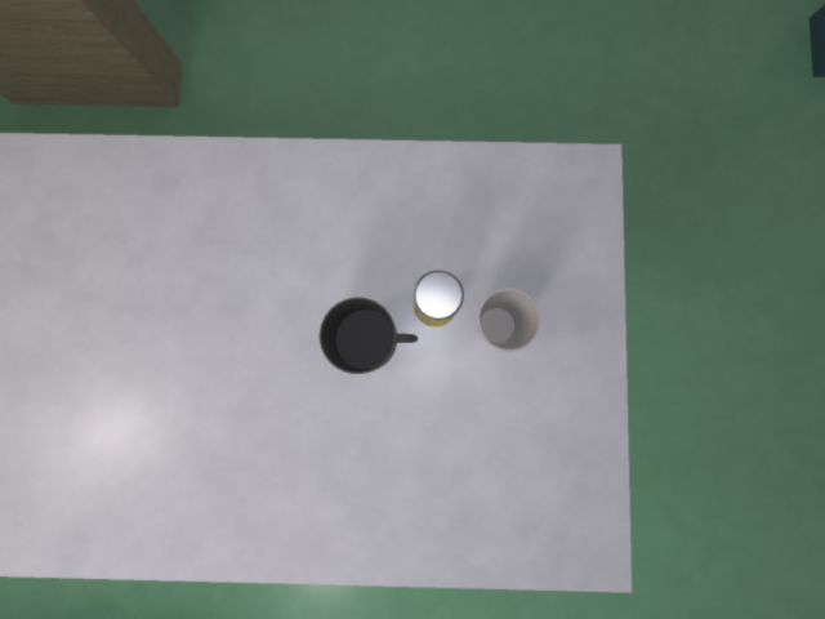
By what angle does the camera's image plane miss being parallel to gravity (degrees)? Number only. 84
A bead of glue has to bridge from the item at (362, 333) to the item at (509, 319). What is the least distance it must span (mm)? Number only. 83
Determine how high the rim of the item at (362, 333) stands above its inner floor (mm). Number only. 108
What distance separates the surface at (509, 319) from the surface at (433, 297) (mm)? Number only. 169
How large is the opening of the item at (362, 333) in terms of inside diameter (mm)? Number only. 95
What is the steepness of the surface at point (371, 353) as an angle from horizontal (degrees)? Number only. 0
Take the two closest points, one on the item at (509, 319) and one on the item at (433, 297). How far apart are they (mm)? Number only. 23
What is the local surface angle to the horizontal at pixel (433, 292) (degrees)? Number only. 0
